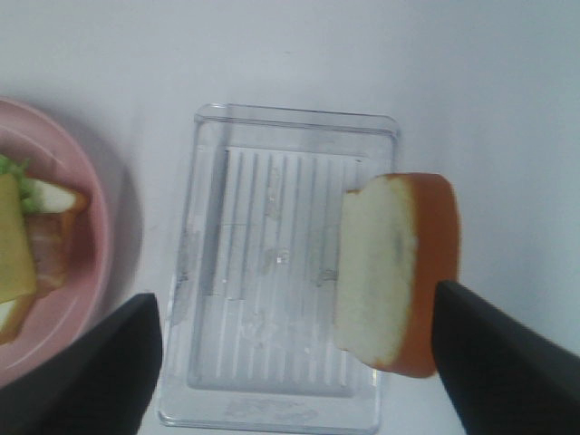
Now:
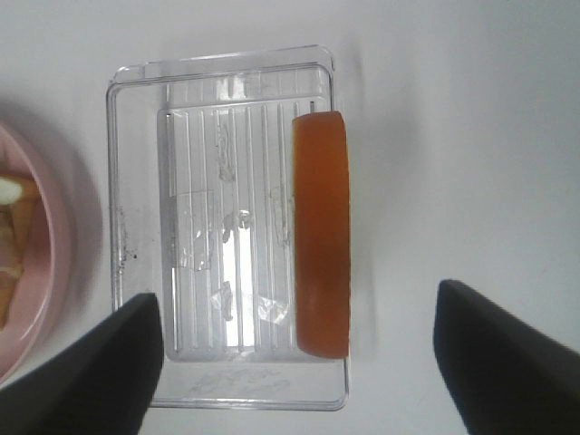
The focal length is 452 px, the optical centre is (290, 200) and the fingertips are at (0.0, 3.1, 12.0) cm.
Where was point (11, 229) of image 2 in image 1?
[59, 238]
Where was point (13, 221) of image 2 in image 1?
[61, 230]
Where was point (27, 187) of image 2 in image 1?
[79, 198]
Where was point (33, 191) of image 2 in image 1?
[83, 203]
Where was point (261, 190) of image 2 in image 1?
[304, 231]
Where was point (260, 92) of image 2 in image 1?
[319, 146]
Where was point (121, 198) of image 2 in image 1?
[188, 221]
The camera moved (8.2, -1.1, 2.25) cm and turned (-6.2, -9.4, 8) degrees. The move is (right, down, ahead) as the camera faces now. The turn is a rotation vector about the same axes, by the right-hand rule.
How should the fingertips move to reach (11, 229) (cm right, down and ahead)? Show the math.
In image 1: (59, 238)
Lens distortion: small
Corrected for the turn = (59, 238) rotated by (6.2, 9.4, -8) degrees = (151, 213)
Parallax in x = 151 - 11 = 140 px
Pixels from centre = 151 - 290 = -139 px
Depth = (focal length * move right - pixels from centre * move ahead) / parallax = (452 * 8.2 - (-139) * 2.25) / 140 = (3706.4 - (-312.75)) / 140 = 4019.15 / 140 = 28.7 cm
Right of the camera ≈ -17.5 cm
Down from the camera ≈ 1.8 cm
From the fingertips = (right, down, depth) - fingertips = (-17.5, 1.8, 28.7) - (0.0, 3.1, 12.0) = (-17.5, -1.3, 16.7) cm
Between the fingers? no
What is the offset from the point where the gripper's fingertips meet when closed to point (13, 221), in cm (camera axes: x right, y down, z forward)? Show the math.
In image 1: (61, 230)
Lens distortion: small
Corrected for the turn = (61, 230) rotated by (6.2, 9.4, -8) degrees = (151, 205)
Parallax in x = 151 - 13 = 138 px
Pixels from centre = 151 - 290 = -139 px
Depth = (focal length * move right - pixels from centre * move ahead) / parallax = (452 * 8.2 - (-139) * 2.25) / 138 = (3706.4 - (-312.75)) / 138 = 4019.15 / 138 = 29.1 cm
Right of the camera ≈ -17.6 cm
Down from the camera ≈ 1.3 cm
From the fingertips = (right, down, depth) - fingertips = (-17.6, 1.3, 29.1) - (0.0, 3.1, 12.0) = (-17.6, -1.8, 17.1) cm
Between the fingers? no
